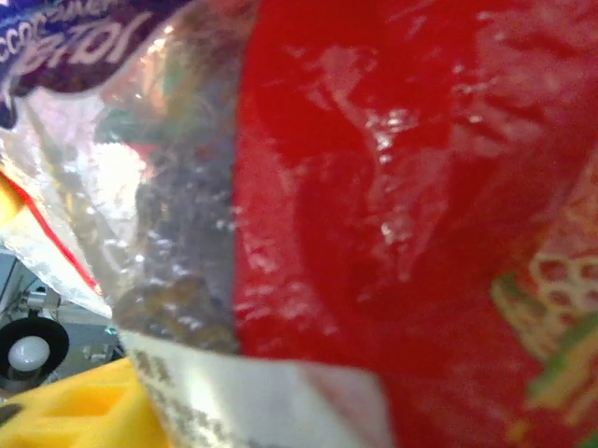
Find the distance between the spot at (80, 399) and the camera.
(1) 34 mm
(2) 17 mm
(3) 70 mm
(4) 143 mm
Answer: 3
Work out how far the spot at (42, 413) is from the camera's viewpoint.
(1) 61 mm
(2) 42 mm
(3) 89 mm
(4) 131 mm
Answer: 1
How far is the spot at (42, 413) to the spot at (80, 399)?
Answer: 9 mm
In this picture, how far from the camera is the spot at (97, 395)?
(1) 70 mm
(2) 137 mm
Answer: 1
